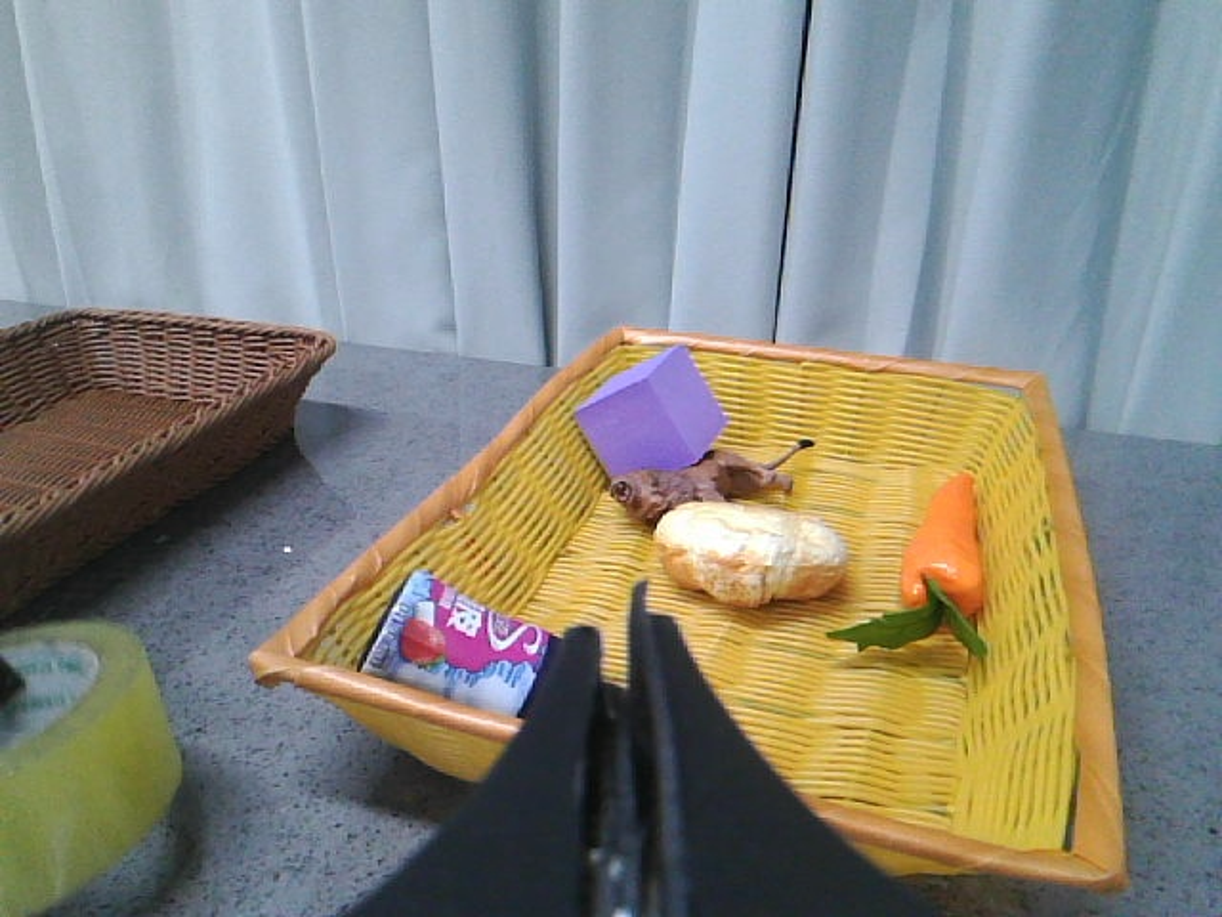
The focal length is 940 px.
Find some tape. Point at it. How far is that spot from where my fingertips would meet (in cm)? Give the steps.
Where the fingertips would meet: at (629, 694), depth ≈ 11.7 cm
Tape: at (90, 763), depth ≈ 29.5 cm
Forward = object depth − fingertip depth = 29.5 − 11.7 = 17.8 cm
Right of the fingertips ≈ -16.3 cm
Down from the fingertips ≈ 7.0 cm
Straight-line distance = √(forward² + right² + down²) = √(17.8² + (-16.3)² + 7.0²) = 25.1 cm
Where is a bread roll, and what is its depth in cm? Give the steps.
Pixel: (753, 554)
Opposite edges: (659, 554), (846, 554)
Size in pixels = 846 − 659 = 187 px
True size ≈ 9.3 cm
Distance = focal length × true size / size in pixels = 940 × 9.3 / 187 = 46.7 cm
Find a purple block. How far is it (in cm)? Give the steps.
Pixel: (655, 415)
Opposite edges: (596, 451), (709, 388)
Size in pixels = √((709 − 596)² + (451 − 388)²) = 129 px
True size ≈ 8.0 cm
Distance = focal length × true size / size in pixels = 940 × 8.0 / 129 = 58.3 cm
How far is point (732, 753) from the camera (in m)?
0.082
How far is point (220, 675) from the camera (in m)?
0.438
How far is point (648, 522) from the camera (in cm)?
55.5
